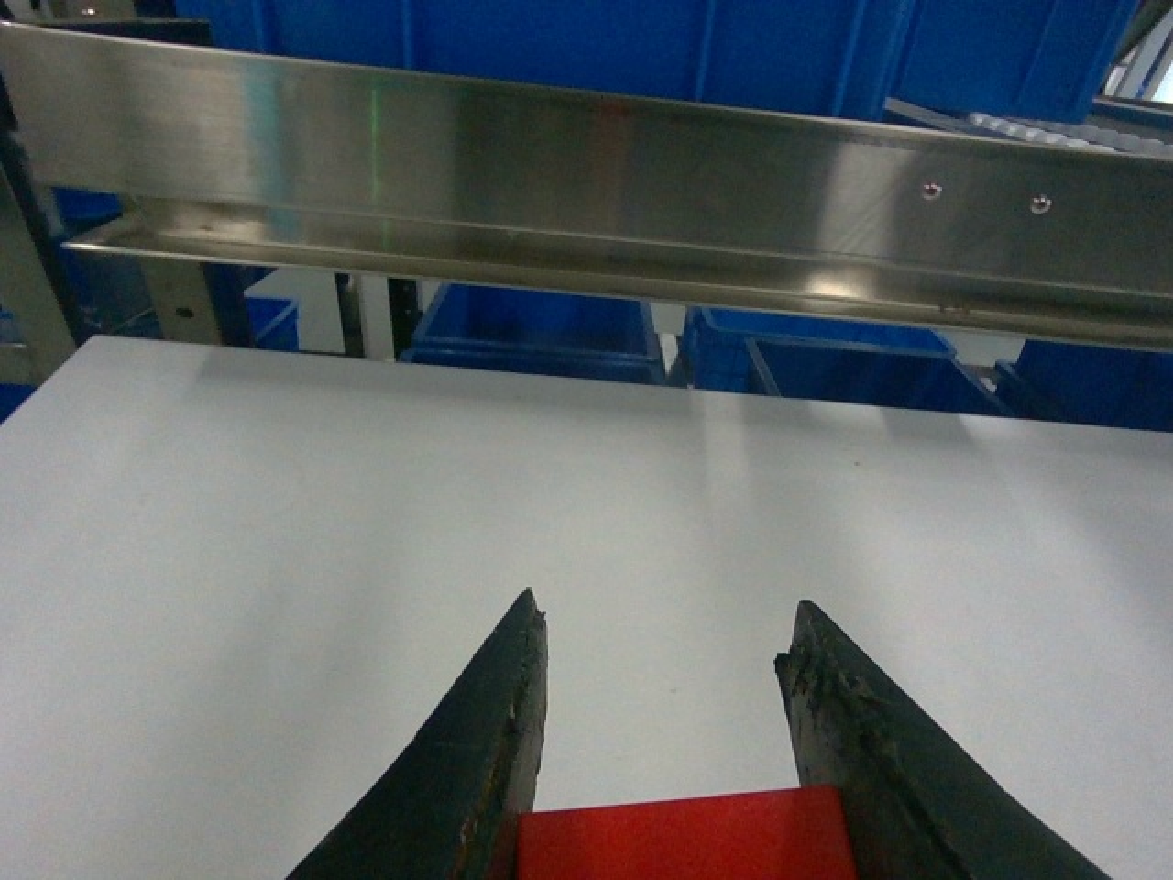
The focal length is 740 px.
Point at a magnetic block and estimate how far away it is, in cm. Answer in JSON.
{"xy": [675, 840], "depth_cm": 6.9}
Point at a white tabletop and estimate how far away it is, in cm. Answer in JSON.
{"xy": [328, 479], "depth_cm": 39.1}
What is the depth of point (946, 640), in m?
0.353
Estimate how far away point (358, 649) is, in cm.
31.5
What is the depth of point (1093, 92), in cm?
79.1
